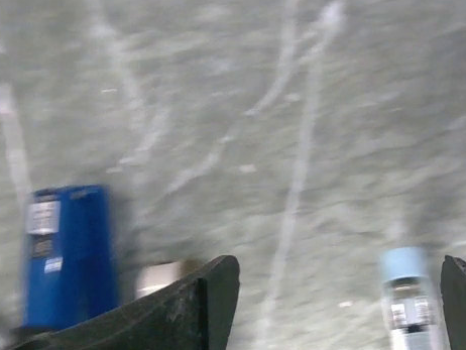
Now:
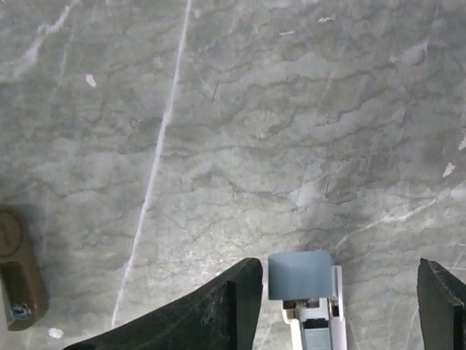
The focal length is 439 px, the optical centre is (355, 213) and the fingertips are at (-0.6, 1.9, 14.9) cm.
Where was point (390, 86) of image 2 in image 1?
[448, 146]
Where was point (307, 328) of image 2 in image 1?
[408, 333]
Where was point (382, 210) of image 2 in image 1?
[454, 236]
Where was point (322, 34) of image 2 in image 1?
[396, 119]
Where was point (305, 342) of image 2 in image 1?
[407, 348]
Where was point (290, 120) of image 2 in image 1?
[380, 178]
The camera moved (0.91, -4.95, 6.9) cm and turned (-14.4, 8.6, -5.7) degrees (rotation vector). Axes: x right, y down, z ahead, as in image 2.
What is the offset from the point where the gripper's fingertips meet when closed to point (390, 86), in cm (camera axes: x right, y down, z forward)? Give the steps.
Same point in image 1: (448, 146)
Lens distortion: small
With the camera's turn undone = (448, 146) rotated by (14.4, -8.6, 5.7) degrees = (397, 36)
Shift in y = 36 - 86 = -50 px
Pixels from centre = 36 - 213 = -177 px
Depth = (focal length * move down - pixels from centre * move ahead) / shift = (439 * (-4.95) - (-177) * 6.9) / (-50) = (-2173.05 - (-1221.3)) / (-50) = -951.75 / (-50) = 19.0 cm
Right of the camera = (x - centre x) * depth / focal length = (390 - 355) * 19.0 / 439 = 1.5 cm
Down from the camera = (y - centre y) * depth / focal length = (86 - 213) * 19.0 / 439 = -5.5 cm
From the fingertips = (right, down, depth) - fingertips = (1.5, -5.5, 19.0) - (-0.6, 1.9, 14.9) = (2.1, -7.4, 4.1) cm
Between the fingers? no
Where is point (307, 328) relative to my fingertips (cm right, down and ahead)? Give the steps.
Same point in image 1: (408, 333)
Lens distortion: small
With the camera's turn undone = (408, 333) rotated by (14.4, -8.6, 5.7) degrees = (335, 221)
Shift in y = 221 - 328 = -107 px
Pixels from centre = 221 - 213 = 8 px
Depth = (focal length * move down - pixels from centre * move ahead) / shift = (439 * (-4.95) - 8 * 6.9) / (-107) = (-2173.05 - 55.2) / (-107) = -2228.25 / (-107) = 20.8 cm
Right of the camera = (x - centre x) * depth / focal length = (307 - 355) * 20.8 / 439 = -2.3 cm
Down from the camera = (y - centre y) * depth / focal length = (328 - 213) * 20.8 / 439 = 5.4 cm
From the fingertips = (right, down, depth) - fingertips = (-2.3, 5.4, 20.8) - (-0.6, 1.9, 14.9) = (-1.7, 3.5, 5.9) cm
Between the fingers? no
